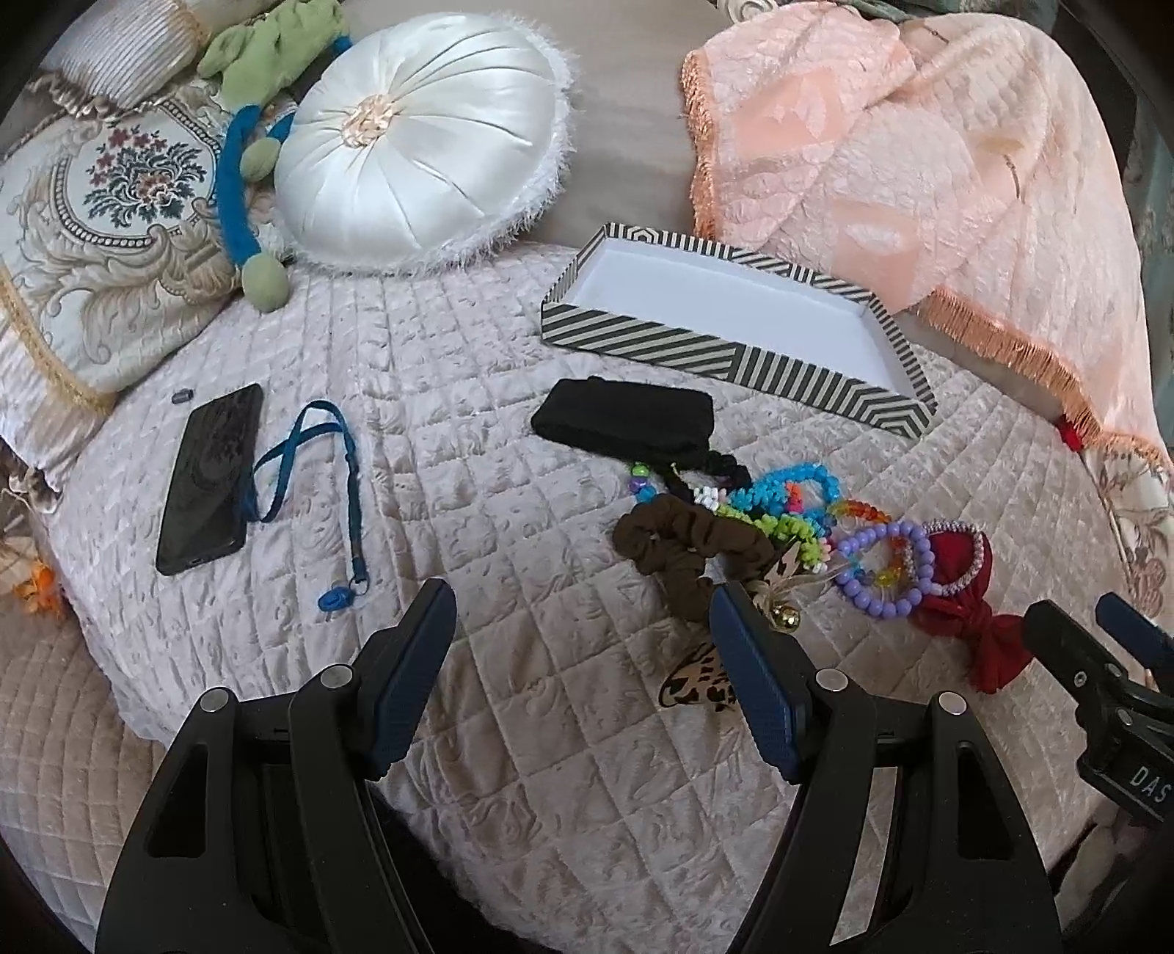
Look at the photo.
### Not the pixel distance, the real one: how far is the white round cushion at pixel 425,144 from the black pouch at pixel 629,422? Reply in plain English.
The distance from the white round cushion at pixel 425,144 to the black pouch at pixel 629,422 is 37.2 cm.

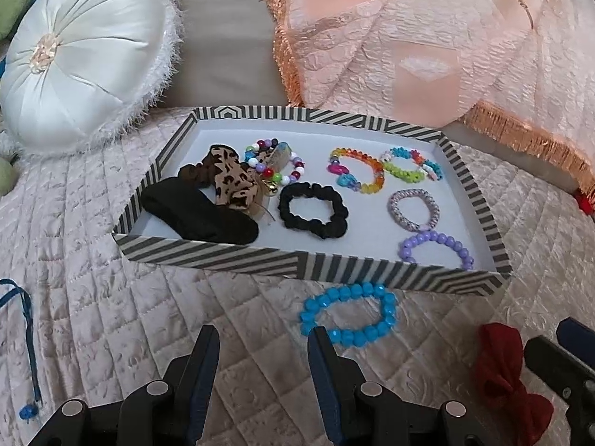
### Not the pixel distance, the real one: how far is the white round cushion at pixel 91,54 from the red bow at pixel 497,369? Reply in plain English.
The distance from the white round cushion at pixel 91,54 to the red bow at pixel 497,369 is 55.2 cm.

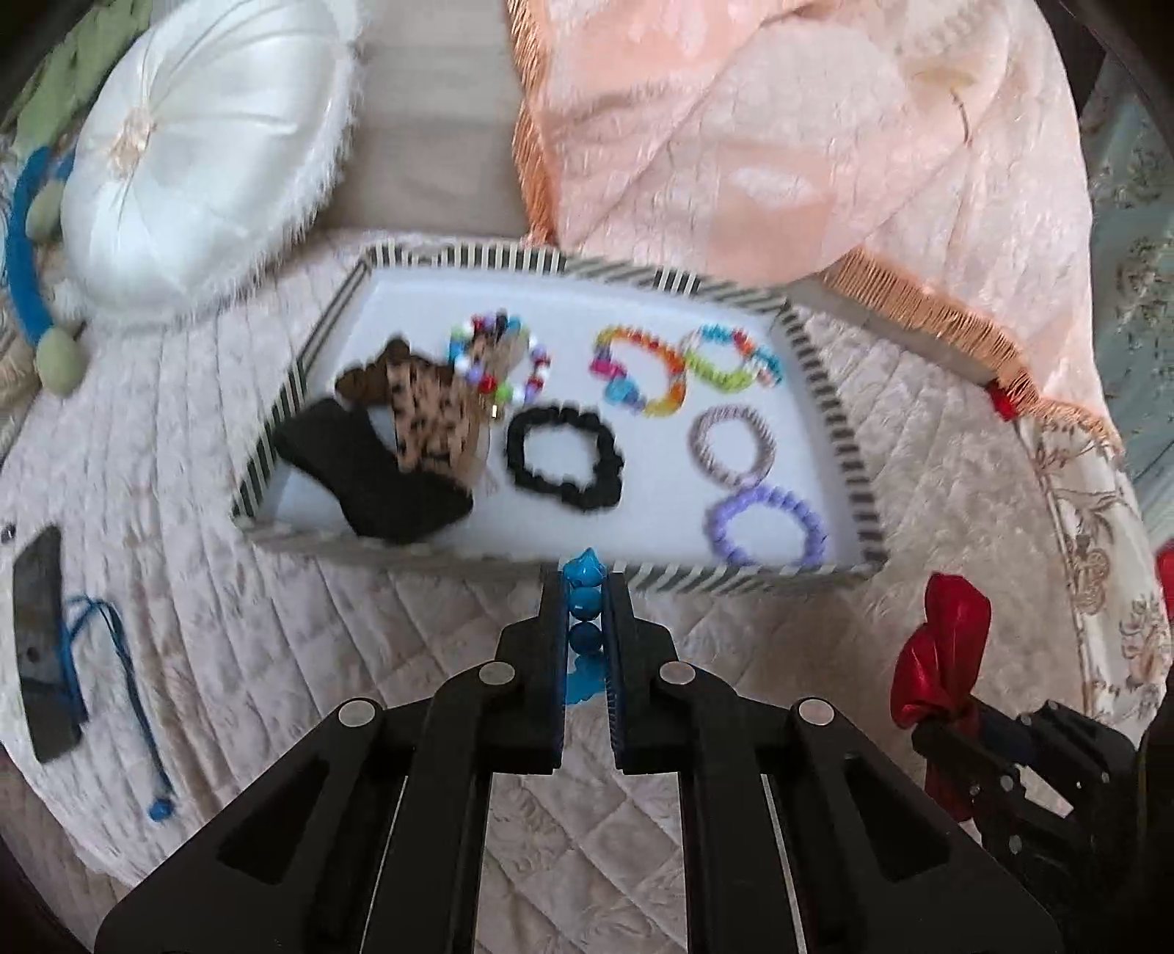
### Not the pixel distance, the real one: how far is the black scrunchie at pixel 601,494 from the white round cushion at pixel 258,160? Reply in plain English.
The distance from the black scrunchie at pixel 601,494 to the white round cushion at pixel 258,160 is 34.9 cm.

